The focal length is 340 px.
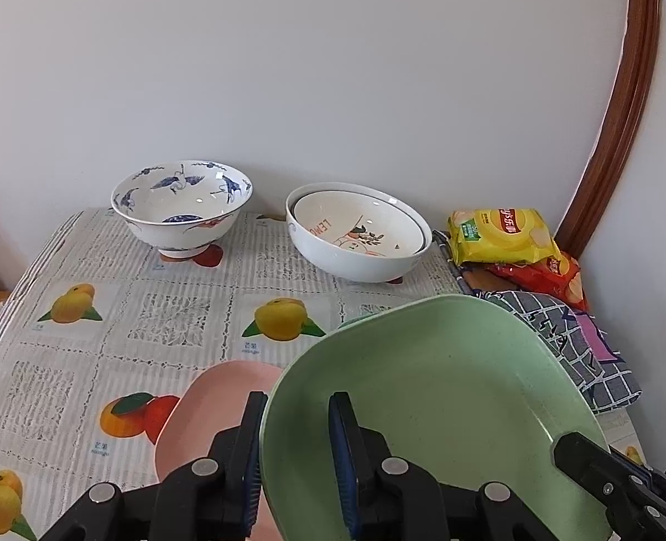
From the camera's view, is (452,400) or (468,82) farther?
(468,82)

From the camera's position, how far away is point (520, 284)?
511 millimetres

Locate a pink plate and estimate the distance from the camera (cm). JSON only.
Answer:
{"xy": [203, 419], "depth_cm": 24.1}

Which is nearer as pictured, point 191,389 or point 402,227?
point 191,389

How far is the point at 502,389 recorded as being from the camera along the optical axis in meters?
0.14

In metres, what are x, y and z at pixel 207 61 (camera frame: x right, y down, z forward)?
(-0.162, -0.299, 0.387)

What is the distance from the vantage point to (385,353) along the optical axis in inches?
5.48

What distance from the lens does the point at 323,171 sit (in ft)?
1.71

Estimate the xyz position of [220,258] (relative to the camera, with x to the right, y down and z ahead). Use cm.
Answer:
(-14.4, -1.7, 42.3)

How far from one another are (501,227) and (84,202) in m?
0.68

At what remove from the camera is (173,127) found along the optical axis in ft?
1.42

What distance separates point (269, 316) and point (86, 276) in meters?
0.24

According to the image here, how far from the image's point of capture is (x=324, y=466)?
0.355 feet

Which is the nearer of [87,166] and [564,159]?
[87,166]

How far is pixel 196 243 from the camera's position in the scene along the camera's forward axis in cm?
37.4

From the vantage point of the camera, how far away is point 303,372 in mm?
114

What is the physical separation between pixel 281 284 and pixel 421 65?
0.39 metres

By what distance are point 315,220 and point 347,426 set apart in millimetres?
417
